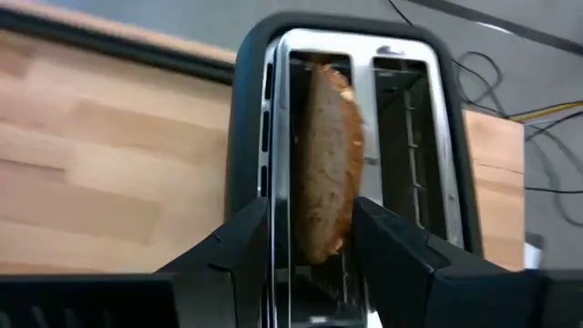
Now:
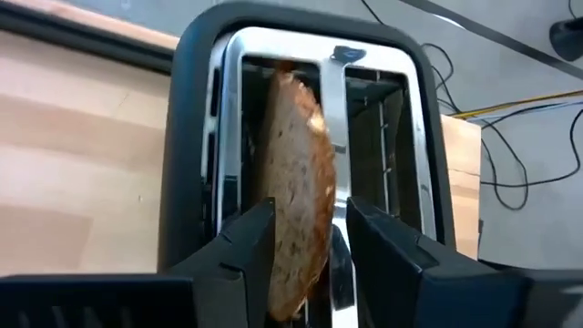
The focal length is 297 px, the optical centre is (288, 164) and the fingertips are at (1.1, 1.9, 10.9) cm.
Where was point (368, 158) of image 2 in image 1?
[396, 139]
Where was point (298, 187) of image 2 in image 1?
[334, 147]
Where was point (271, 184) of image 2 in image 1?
[313, 152]
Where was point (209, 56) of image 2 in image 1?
[265, 52]
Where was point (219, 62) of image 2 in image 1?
[272, 57]
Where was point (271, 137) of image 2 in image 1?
[312, 115]
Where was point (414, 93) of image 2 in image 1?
[434, 80]
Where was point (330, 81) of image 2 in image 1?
[360, 70]
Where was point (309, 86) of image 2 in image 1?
[344, 74]
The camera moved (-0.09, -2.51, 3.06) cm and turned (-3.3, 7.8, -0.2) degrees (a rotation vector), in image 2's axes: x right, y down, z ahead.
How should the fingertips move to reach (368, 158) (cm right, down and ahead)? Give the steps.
Same point in image 1: (396, 139)
Lens distortion: small
Without the rotation = (396, 139) rotated by (3.3, -7.8, 0.2) degrees = (353, 123)
Shift in y = 123 - 158 = -35 px
Pixels from centre = 123 - 164 = -41 px
Depth = (focal length * move down - pixels from centre * move ahead) / shift = (297 * (-2.51) - (-41) * 3.06) / (-35) = (-745.47 - (-125.46)) / (-35) = -620.01 / (-35) = 17.7 cm
Right of the camera = (x - centre x) * depth / focal length = (368 - 288) * 17.7 / 297 = 4.8 cm
Down from the camera = (y - centre y) * depth / focal length = (158 - 164) * 17.7 / 297 = -0.4 cm
Offset = (right, down, depth) - fingertips = (4.8, -0.4, 17.7) - (1.1, 1.9, 10.9) = (3.7, -2.3, 6.8) cm
Between the fingers? no
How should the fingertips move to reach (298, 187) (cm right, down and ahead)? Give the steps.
Same point in image 1: (334, 147)
Lens distortion: small
Without the rotation = (334, 147) rotated by (3.3, -7.8, 0.2) degrees = (293, 130)
Shift in y = 130 - 187 = -57 px
Pixels from centre = 130 - 164 = -34 px
Depth = (focal length * move down - pixels from centre * move ahead) / shift = (297 * (-2.51) - (-34) * 3.06) / (-57) = (-745.47 - (-104.04)) / (-57) = -641.43 / (-57) = 11.3 cm
Right of the camera = (x - centre x) * depth / focal length = (298 - 288) * 11.3 / 297 = 0.4 cm
Down from the camera = (y - centre y) * depth / focal length = (187 - 164) * 11.3 / 297 = 0.9 cm
Offset = (right, down, depth) - fingertips = (0.4, 0.9, 11.3) - (1.1, 1.9, 10.9) = (-0.7, -1.0, 0.4) cm
Between the fingers? maybe
